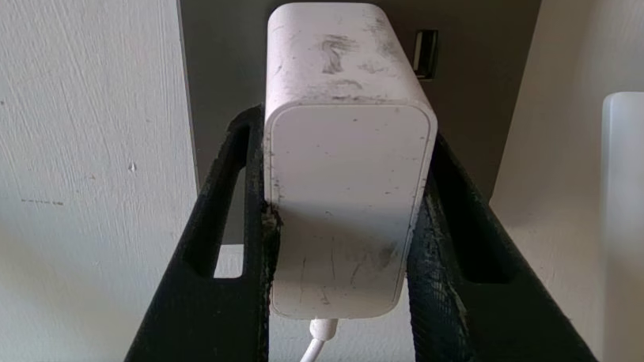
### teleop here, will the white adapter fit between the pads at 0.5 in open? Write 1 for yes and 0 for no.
0

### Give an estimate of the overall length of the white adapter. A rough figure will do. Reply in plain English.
Maybe 3 in.

